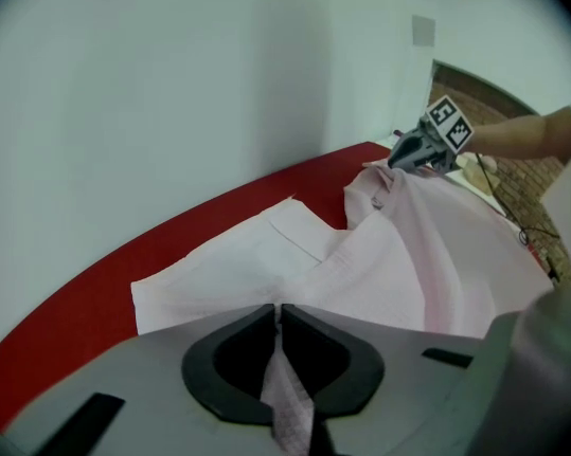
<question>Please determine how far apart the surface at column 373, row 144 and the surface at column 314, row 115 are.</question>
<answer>14.6 in</answer>
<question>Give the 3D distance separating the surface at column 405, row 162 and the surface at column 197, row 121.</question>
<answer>15.1 in</answer>
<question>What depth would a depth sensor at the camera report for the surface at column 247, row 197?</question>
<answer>8.2 in</answer>
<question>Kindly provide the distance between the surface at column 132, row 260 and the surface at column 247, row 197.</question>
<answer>6.0 in</answer>
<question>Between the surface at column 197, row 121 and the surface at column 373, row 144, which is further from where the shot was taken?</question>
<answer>the surface at column 373, row 144</answer>
